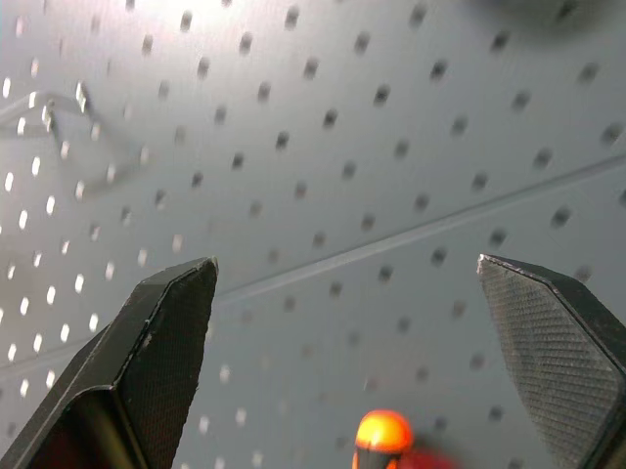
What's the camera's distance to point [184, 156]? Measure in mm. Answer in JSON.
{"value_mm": 213}
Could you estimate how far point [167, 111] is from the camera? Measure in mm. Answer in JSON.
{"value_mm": 213}
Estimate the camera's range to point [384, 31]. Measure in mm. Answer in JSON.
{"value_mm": 180}
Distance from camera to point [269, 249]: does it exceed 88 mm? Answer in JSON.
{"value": true}
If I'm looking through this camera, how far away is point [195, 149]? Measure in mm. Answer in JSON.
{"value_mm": 211}
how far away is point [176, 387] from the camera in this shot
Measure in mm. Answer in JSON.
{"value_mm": 74}
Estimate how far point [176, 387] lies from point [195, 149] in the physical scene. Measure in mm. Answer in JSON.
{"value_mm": 162}
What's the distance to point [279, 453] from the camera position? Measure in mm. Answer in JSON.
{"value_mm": 210}
